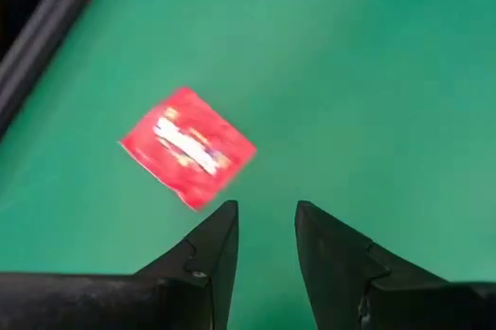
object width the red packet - 9 cm.
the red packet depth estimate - 25 cm.
